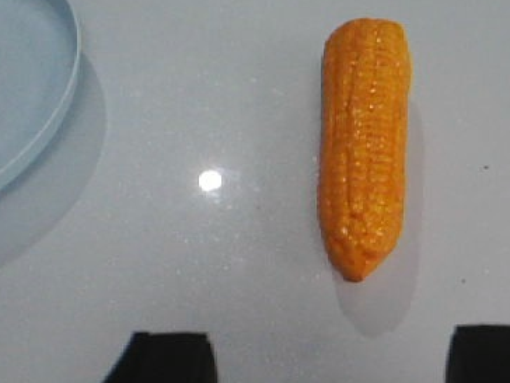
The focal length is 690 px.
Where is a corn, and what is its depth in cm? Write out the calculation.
Position in the image: (366, 54)
Endpoints: (321, 148), (405, 151)
Span in pixels = sqrt((405 - 321)^2 + (151 - 148)^2) = 84 px
Real span ≈ 3.8 cm
Distance = focal length * real span / span in pixels = 690 * 3.8 / 84 = 31.2 cm
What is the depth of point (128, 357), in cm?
10.2
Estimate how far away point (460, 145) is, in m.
0.350
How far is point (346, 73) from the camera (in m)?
0.322
